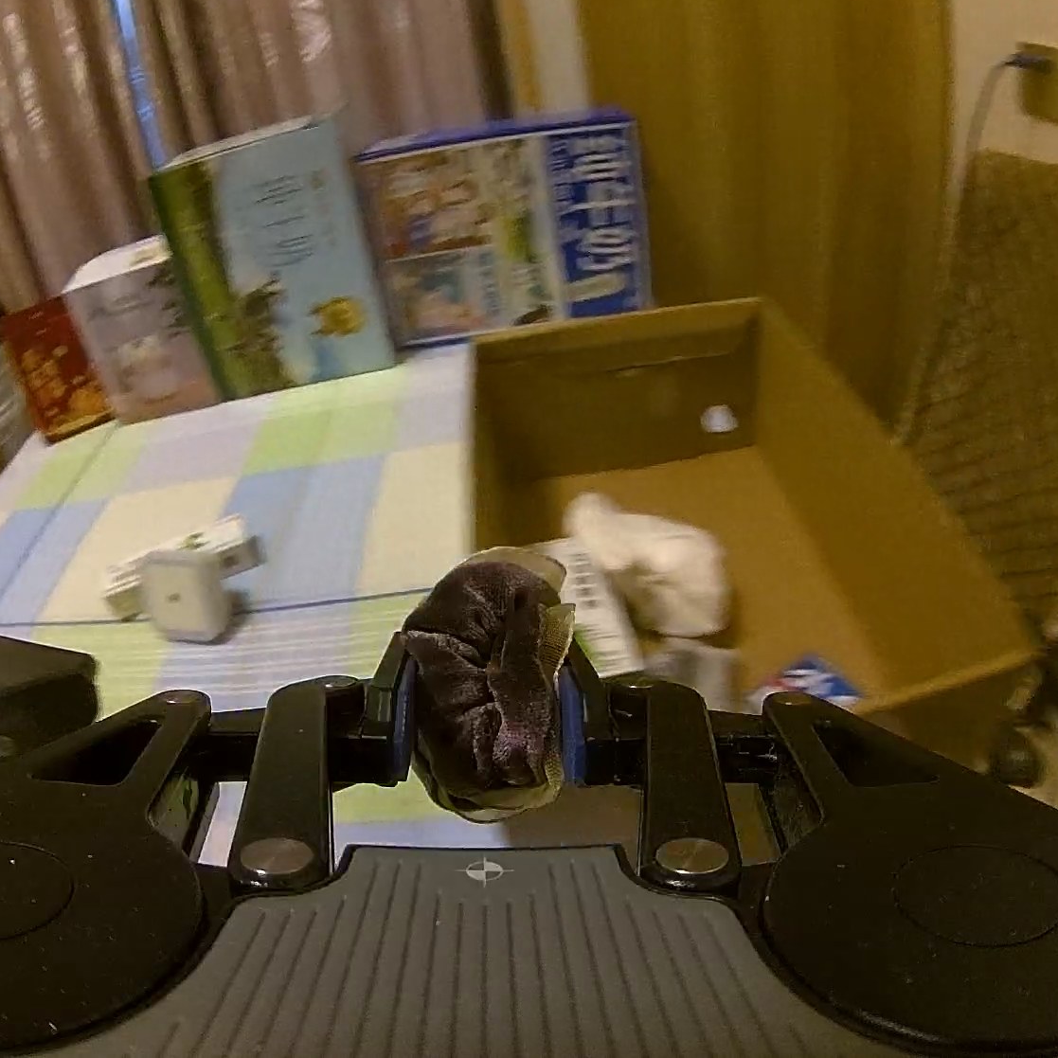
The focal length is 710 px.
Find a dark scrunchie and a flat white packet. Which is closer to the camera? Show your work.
Dark scrunchie: pixel (490, 679), depth: about 12.2 cm
Flat white packet: pixel (595, 600), depth: about 40.2 cm
Depths: 12.2 < 40.2
Closer to the camera: dark scrunchie
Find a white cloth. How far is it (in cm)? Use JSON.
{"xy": [651, 561], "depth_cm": 37.9}
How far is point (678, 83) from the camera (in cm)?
68.8
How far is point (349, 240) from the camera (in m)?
0.67
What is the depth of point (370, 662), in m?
0.44
